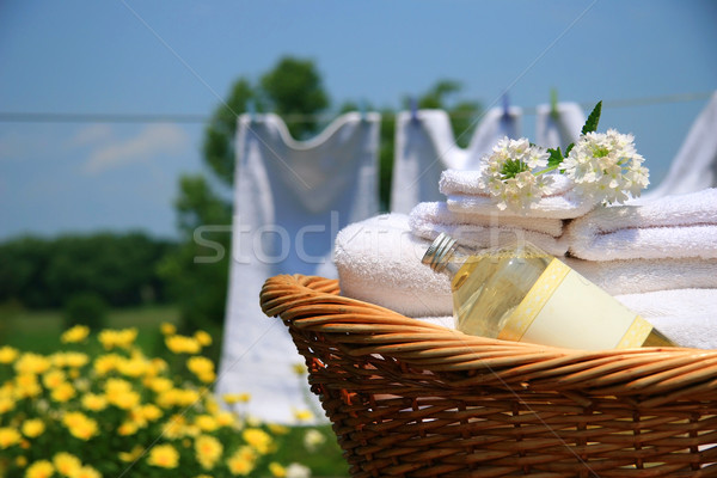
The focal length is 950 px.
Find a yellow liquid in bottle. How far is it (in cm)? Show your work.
Pixel: (508, 289)
Opposite edges: (453, 280), (673, 344)
Size in pixels = sqrt((673 - 453)^2 + (344 - 280)^2) = 229 px
True size: about 18.0 cm
Depth = focal length * true size / size in pixels = 950 * 18.0 / 229 = 74.7 cm
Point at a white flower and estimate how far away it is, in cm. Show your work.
Pixel: (606, 166)
Opposite edges: (570, 153), (649, 183)
Size in pixels = sqrt((649 - 570)^2 + (183 - 153)^2) = 85 px
True size: about 7.1 cm
Depth = focal length * true size / size in pixels = 950 * 7.1 / 85 = 79.4 cm
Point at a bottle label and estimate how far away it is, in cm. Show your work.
Pixel: (574, 314)
Opposite edges: (519, 305), (651, 329)
Size in pixels = sqrt((651 - 519)^2 + (329 - 305)^2) = 134 px
True size: about 10.1 cm
Depth = focal length * true size / size in pixels = 950 * 10.1 / 134 = 71.6 cm
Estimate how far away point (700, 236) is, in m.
0.830
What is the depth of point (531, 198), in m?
0.813
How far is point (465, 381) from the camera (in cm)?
65.0
